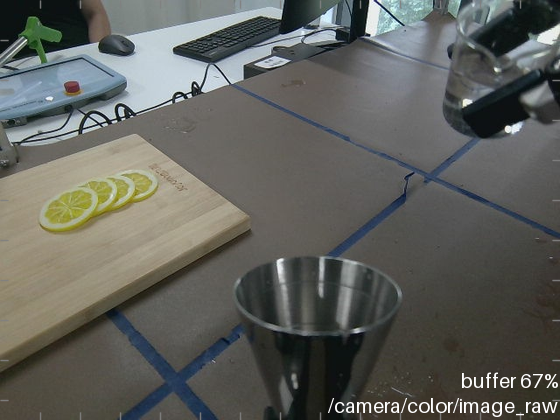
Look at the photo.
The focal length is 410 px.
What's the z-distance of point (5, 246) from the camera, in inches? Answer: 14.8
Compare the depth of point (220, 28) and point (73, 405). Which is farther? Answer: point (220, 28)
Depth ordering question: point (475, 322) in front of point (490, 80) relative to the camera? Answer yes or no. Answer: No
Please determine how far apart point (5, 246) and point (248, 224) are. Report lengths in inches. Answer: 9.0
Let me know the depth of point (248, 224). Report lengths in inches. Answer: 16.9
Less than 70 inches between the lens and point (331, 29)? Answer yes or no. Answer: Yes
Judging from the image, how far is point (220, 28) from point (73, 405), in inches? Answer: 50.9
